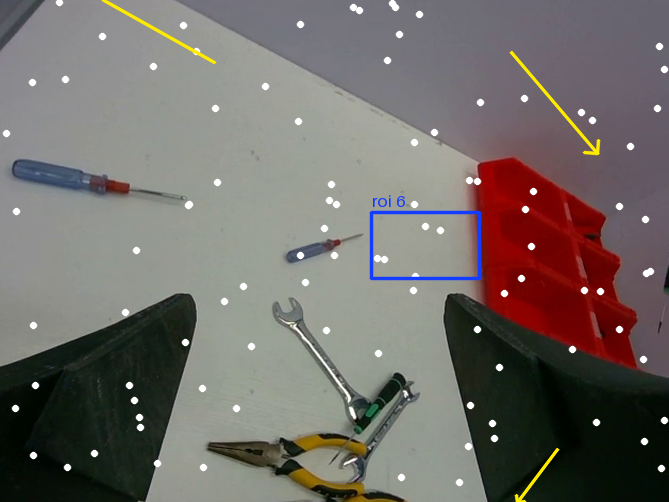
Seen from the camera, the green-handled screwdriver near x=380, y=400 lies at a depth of 18.7 in.
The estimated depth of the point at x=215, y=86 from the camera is 23.4 in.
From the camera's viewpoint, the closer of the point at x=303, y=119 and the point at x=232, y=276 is the point at x=232, y=276.
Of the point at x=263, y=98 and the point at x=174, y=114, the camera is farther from the point at x=263, y=98.
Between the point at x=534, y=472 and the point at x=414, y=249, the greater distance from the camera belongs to the point at x=414, y=249.
